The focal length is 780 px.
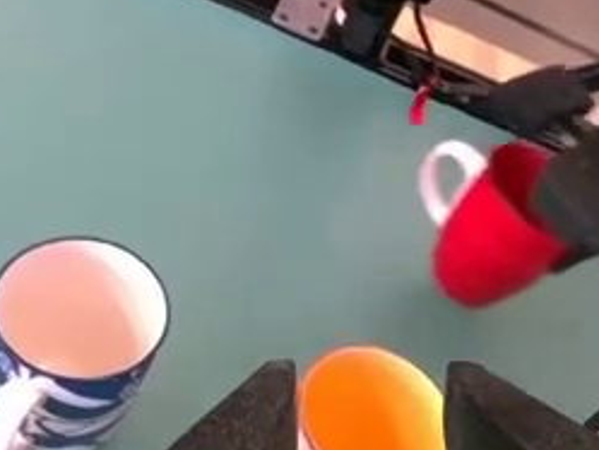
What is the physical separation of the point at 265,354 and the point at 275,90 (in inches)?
11.31

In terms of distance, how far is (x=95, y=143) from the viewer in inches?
23.39

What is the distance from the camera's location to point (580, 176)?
16.29 inches

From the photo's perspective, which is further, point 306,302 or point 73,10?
point 73,10

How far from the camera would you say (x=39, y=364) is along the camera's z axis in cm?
34.3

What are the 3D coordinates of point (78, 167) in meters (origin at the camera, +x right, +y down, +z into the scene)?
(-0.162, -0.042, 0.572)

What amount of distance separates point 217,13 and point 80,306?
1.520 feet

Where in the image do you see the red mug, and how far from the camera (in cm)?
(494, 229), 50.8 cm

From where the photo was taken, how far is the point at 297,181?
64.2 centimetres

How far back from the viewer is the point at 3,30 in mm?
646

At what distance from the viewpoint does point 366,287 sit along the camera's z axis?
1.931 ft

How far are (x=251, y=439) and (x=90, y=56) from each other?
2.060 ft

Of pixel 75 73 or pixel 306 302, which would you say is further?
pixel 75 73

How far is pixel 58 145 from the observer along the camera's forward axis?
580 millimetres

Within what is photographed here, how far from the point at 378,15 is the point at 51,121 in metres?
0.327

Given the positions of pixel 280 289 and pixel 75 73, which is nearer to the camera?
pixel 280 289

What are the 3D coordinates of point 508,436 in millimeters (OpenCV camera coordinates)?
(22, 22, 79)

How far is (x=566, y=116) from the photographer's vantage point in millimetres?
479
